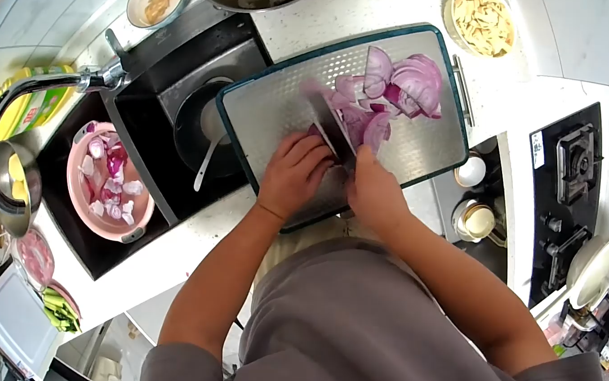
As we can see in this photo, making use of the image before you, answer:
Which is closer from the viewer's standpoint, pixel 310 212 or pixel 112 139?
pixel 310 212

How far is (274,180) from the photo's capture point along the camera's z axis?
1.348ft

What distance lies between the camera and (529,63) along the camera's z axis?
0.393 m

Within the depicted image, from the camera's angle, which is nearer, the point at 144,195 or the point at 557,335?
the point at 144,195

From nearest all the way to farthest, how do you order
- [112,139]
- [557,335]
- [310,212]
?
[310,212] < [112,139] < [557,335]

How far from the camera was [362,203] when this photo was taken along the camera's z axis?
385 mm

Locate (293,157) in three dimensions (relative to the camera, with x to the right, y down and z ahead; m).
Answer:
(-0.017, -0.048, 0.401)

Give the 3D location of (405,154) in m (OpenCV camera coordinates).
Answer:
(0.539, -0.202, 1.418)

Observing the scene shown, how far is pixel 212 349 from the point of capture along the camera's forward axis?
275 mm

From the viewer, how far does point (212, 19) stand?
1.380ft

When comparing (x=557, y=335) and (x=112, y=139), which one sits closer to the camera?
(x=112, y=139)

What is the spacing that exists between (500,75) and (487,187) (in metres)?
0.920

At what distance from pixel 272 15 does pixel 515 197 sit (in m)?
0.695

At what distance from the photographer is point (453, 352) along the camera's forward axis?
0.643 feet

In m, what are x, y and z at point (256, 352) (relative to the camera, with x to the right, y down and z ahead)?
(-0.067, 0.201, 0.303)

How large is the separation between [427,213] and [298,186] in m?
1.180

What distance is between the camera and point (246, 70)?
2.112 feet

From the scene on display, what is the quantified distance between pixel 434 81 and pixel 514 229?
1.638 ft

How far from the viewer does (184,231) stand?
20.85 inches

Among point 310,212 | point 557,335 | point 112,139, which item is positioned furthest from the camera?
point 557,335

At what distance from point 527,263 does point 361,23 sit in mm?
836

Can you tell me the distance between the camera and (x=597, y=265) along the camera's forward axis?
472 millimetres

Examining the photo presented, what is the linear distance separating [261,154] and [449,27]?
0.424 m
